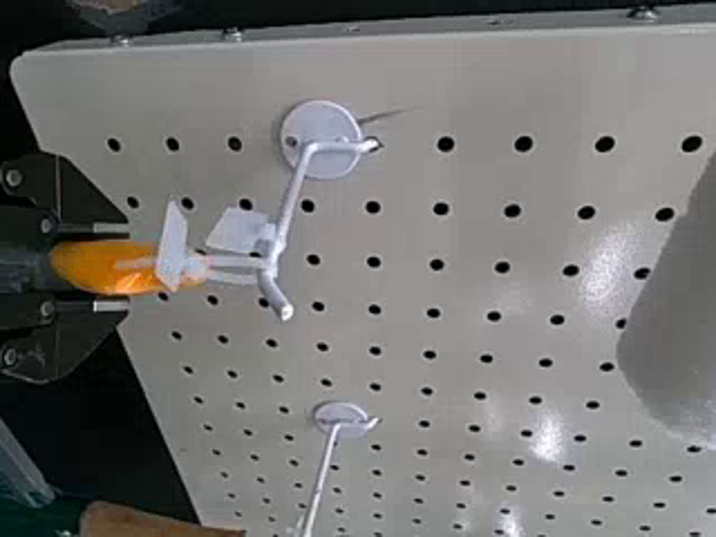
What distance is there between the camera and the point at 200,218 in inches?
8.97

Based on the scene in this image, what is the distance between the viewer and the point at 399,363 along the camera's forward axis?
26.8 cm

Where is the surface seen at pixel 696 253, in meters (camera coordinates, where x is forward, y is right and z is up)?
(0.106, 0.070, 0.003)

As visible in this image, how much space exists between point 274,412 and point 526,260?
183 mm

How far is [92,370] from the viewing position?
1.141 feet

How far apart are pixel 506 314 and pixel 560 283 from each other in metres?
0.03

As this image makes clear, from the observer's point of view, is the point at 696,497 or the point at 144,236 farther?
the point at 696,497

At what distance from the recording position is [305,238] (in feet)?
0.75

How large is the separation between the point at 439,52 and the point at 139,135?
5.13 inches

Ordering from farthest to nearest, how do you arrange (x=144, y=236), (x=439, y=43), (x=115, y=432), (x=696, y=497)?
(x=115, y=432) → (x=696, y=497) → (x=144, y=236) → (x=439, y=43)

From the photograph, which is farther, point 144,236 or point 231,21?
point 144,236

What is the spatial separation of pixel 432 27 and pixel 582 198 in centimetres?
8.9

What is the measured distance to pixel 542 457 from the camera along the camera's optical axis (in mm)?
299

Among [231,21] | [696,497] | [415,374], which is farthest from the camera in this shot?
[696,497]

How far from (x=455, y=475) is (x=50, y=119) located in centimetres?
30.9

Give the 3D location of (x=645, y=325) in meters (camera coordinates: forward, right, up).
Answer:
(0.128, 0.073, -0.015)

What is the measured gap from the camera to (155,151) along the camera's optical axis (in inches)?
8.25

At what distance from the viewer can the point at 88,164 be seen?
8.58 inches

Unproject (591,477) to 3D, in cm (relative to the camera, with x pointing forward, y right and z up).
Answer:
(30.5, 14.2, -12.8)

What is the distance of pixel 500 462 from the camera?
30.8cm

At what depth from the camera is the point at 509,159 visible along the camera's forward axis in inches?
7.66

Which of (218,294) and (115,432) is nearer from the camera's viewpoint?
(218,294)

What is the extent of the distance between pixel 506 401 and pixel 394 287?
3.87 inches
